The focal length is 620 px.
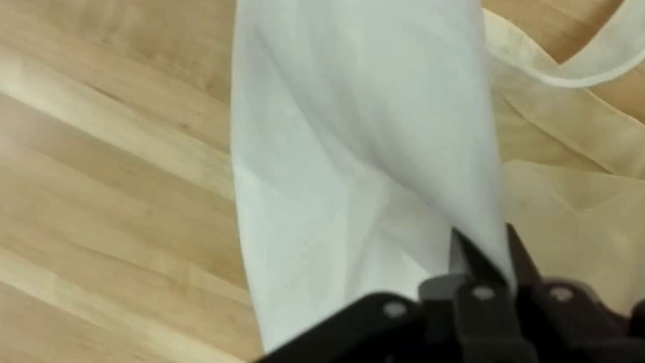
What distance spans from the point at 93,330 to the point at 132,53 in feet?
0.651

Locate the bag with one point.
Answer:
(375, 61)

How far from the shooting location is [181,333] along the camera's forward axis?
1.333 ft

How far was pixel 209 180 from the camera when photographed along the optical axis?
1.145 ft

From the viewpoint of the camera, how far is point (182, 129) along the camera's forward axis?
13.35 inches

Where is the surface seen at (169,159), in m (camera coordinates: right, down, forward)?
(-0.083, -0.012, 0.350)

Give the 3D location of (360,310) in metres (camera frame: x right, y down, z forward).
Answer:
(0.007, 0.024, 0.116)

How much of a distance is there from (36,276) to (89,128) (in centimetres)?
12.1

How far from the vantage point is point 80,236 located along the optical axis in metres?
0.390

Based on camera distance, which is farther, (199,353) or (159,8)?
(199,353)

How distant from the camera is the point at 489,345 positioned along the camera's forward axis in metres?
0.099

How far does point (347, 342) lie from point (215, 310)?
298 millimetres

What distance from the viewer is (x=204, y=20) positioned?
1.014 feet

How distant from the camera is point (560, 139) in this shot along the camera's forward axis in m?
0.284

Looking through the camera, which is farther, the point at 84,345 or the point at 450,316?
the point at 84,345

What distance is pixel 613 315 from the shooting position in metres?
0.122

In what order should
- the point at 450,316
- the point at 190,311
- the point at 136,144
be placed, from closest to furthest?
1. the point at 450,316
2. the point at 136,144
3. the point at 190,311

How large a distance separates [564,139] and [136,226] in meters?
0.245
